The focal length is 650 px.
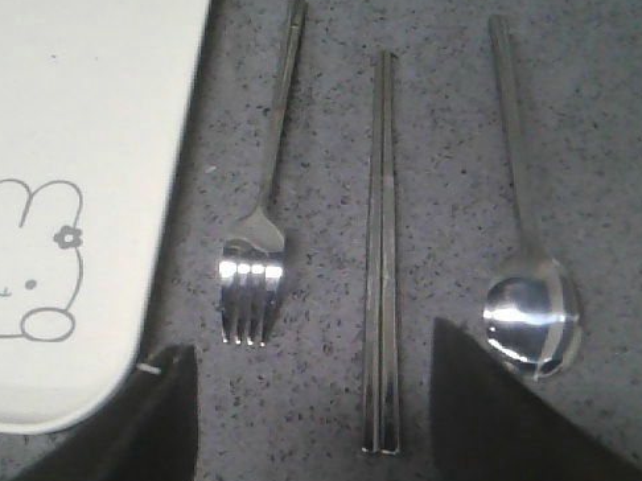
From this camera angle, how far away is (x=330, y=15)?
32.9cm

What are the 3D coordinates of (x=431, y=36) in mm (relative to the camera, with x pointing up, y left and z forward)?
(102, -55, 322)

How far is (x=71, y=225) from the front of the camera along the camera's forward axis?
10.67 inches

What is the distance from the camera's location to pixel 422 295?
0.849 ft

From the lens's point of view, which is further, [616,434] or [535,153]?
[535,153]

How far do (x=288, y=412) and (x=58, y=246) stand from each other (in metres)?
0.117

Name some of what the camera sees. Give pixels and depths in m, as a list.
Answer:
- spoon (525,226): 0.271 m
- fork (263,220): 0.271 m
- chopsticks (383,255): 0.266 m

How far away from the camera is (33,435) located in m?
0.233

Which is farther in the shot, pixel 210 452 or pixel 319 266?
pixel 319 266

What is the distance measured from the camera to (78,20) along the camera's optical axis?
12.76 inches

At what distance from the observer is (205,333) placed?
251 millimetres

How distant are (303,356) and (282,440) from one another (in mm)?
31

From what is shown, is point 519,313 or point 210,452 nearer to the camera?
point 210,452

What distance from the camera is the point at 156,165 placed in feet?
0.933

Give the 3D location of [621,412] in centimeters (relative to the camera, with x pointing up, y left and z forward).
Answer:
(-6.1, -10.7, 23.9)

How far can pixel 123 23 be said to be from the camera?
323 millimetres

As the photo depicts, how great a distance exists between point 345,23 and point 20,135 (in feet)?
0.542

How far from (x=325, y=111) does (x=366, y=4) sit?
73mm
